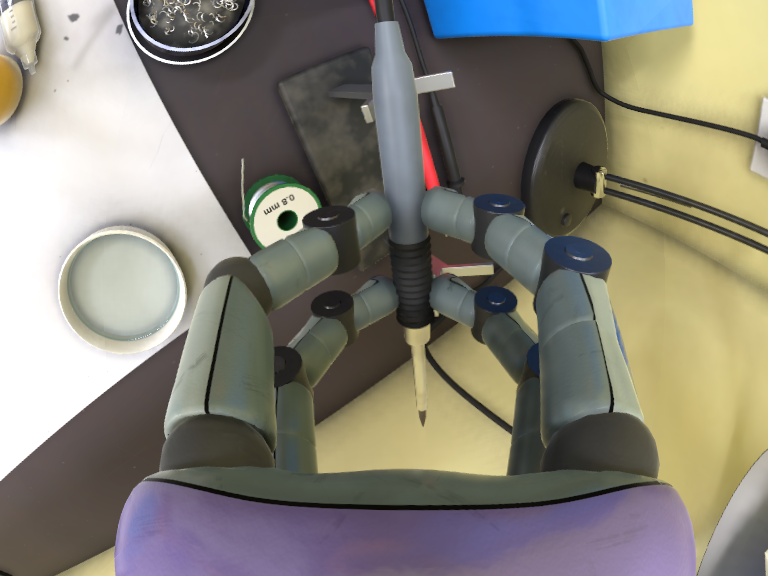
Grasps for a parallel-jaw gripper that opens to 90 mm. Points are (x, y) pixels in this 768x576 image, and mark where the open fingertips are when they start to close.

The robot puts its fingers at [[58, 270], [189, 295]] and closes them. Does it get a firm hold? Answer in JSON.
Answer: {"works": true}

